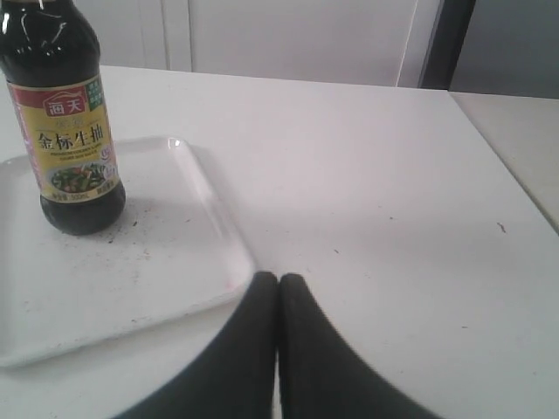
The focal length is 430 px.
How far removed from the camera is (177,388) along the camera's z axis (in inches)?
2.56

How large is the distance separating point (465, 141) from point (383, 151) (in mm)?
118

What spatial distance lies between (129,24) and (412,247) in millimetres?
800

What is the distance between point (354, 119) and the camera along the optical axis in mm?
597

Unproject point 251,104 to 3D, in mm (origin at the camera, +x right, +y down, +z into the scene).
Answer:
(-38, -124, 621)

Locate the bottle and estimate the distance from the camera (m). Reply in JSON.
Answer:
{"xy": [65, 131], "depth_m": 0.319}

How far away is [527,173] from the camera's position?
0.50m

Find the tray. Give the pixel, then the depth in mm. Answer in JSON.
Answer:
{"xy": [158, 279], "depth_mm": 339}

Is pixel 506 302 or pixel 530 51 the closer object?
pixel 506 302

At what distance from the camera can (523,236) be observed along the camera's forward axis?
1.335ft

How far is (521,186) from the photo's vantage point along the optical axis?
484 millimetres

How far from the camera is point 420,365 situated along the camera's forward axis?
0.955 ft

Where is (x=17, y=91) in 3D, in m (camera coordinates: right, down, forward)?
(-0.179, -0.068, 0.298)

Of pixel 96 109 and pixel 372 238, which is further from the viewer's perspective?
pixel 372 238

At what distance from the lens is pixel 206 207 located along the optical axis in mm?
416

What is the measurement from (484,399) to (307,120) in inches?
15.75

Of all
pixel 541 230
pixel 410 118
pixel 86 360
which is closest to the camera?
pixel 86 360

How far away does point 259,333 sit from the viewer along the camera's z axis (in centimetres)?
8.5

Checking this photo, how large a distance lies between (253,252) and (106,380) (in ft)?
0.48
